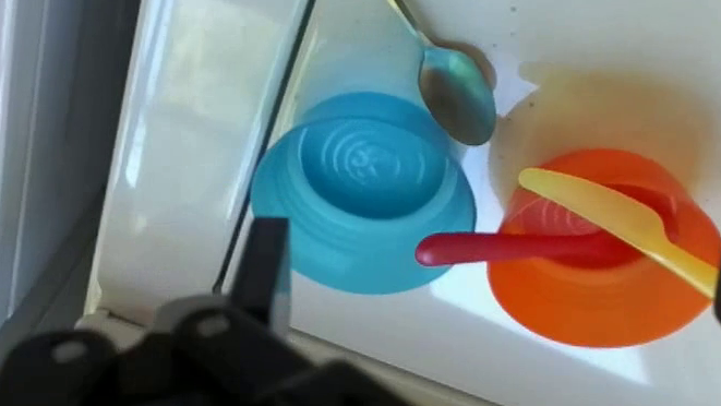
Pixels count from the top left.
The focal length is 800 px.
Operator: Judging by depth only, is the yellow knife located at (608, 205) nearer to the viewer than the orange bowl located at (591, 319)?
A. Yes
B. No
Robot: A
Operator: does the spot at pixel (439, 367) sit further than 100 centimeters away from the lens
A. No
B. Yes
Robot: A
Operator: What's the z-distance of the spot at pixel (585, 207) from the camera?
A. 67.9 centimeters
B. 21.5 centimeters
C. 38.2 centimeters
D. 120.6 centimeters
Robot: C
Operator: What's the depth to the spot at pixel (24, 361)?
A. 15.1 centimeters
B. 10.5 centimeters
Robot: B
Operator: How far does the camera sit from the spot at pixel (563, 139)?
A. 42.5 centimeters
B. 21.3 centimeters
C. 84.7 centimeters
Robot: A
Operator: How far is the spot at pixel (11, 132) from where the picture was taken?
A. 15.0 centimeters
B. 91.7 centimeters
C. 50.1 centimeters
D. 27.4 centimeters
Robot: C
